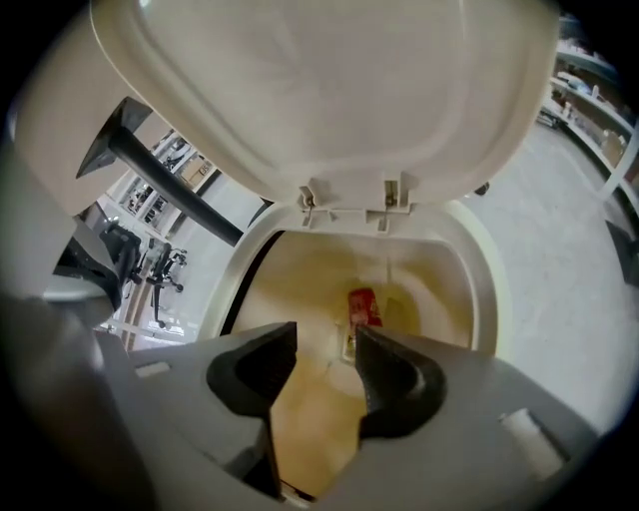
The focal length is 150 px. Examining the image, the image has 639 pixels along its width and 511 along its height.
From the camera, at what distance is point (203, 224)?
1.313ft

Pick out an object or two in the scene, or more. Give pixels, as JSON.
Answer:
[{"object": "trash bin", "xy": [485, 289]}]

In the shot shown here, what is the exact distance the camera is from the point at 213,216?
1.360ft
